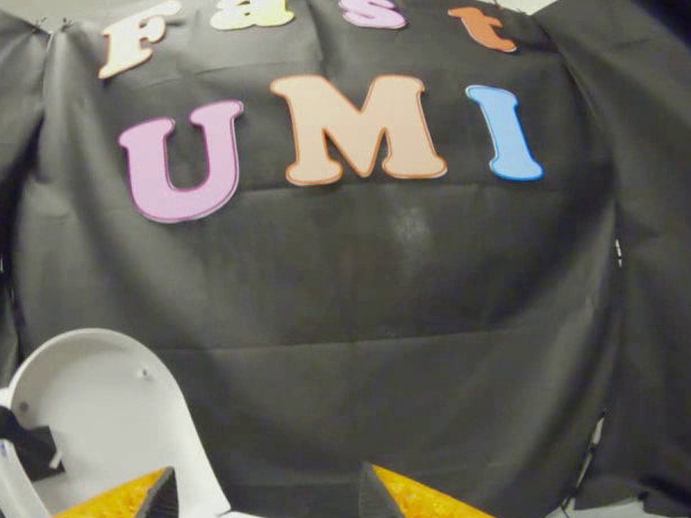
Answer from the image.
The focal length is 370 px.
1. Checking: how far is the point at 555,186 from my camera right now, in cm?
83.2 centimeters
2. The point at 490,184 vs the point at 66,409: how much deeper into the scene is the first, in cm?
46.4 centimeters
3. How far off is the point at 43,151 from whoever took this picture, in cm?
73.9 centimeters
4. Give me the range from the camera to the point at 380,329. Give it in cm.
75.4 centimeters
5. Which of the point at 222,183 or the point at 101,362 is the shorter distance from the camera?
the point at 101,362
